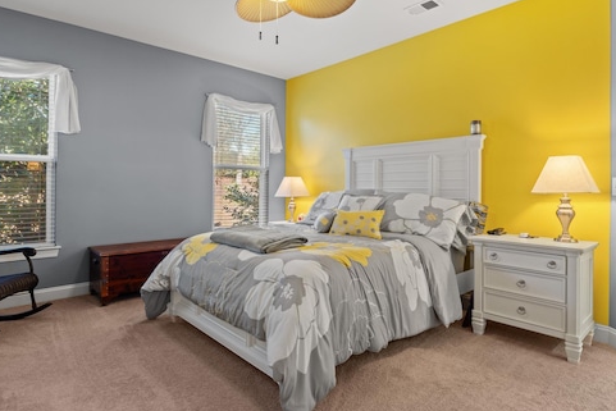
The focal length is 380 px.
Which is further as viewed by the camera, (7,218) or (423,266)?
(7,218)

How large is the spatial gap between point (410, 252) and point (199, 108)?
3132 mm

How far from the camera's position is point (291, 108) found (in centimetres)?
543

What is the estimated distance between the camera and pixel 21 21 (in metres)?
3.41

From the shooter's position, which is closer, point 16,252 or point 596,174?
point 596,174

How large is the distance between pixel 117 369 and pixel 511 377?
2.34m

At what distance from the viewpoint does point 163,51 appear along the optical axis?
4.25 m

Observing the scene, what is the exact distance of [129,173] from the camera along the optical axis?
409 cm

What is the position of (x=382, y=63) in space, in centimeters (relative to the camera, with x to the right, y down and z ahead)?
(84, -160, 422)

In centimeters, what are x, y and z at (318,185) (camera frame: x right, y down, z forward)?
(14, -28, 504)

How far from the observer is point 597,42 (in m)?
2.70

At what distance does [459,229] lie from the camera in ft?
10.2

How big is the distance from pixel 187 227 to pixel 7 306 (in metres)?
1.78

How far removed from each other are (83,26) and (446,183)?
3835 millimetres

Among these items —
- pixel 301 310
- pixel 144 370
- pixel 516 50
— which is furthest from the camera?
pixel 516 50

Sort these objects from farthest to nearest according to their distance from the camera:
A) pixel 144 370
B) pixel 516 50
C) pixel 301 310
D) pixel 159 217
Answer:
pixel 159 217, pixel 516 50, pixel 144 370, pixel 301 310

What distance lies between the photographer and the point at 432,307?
2715 millimetres

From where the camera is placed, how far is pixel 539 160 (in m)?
3.07

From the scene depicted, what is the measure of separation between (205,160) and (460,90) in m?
2.95

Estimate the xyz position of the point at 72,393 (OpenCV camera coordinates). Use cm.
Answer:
(-127, 101, 212)

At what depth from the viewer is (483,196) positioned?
135 inches

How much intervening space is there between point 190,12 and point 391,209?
8.29 ft

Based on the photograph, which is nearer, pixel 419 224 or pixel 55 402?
pixel 55 402
